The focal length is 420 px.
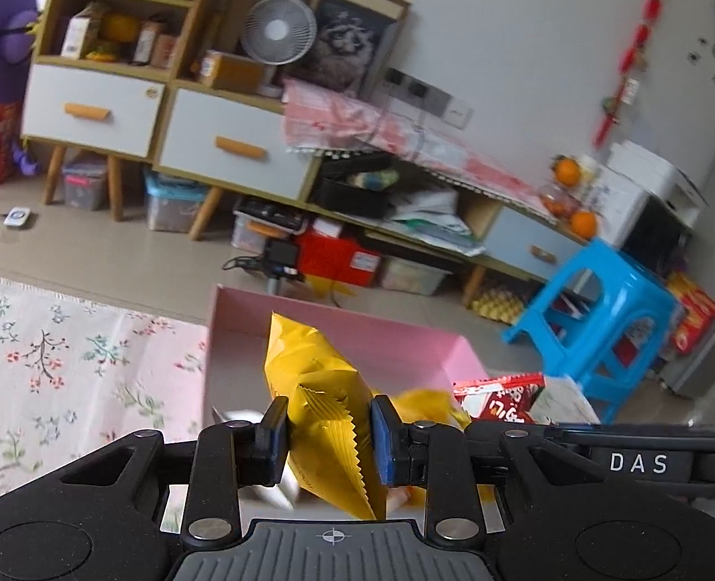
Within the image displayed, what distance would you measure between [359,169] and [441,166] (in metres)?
0.226

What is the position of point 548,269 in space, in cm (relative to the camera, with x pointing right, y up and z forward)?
(64.1, 7.3, 131.4)

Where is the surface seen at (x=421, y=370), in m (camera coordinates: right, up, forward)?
(0.065, -0.080, 0.421)

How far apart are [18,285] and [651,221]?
1.679 metres

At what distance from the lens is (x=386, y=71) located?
1.133 metres

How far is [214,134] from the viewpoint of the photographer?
2.947 ft

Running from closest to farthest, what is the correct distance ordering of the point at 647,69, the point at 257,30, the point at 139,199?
the point at 257,30 < the point at 139,199 < the point at 647,69

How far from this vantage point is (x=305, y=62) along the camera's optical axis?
3.502ft

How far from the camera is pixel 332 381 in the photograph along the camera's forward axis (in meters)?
0.139

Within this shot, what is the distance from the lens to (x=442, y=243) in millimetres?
1153

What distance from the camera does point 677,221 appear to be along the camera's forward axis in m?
1.261

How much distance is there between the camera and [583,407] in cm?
50.4

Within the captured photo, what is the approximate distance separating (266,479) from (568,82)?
159.4cm

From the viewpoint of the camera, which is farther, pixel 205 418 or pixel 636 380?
pixel 636 380

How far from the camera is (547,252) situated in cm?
127.6

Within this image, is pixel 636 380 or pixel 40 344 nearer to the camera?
pixel 40 344

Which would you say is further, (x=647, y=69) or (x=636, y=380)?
(x=647, y=69)

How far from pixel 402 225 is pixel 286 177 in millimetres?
336

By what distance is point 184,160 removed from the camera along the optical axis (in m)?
0.918

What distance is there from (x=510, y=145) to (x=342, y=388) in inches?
56.09

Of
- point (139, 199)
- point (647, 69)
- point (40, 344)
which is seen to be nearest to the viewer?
point (40, 344)

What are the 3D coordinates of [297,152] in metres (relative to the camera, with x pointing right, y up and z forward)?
(-0.142, 0.333, 0.969)

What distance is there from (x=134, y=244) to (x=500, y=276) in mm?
1220
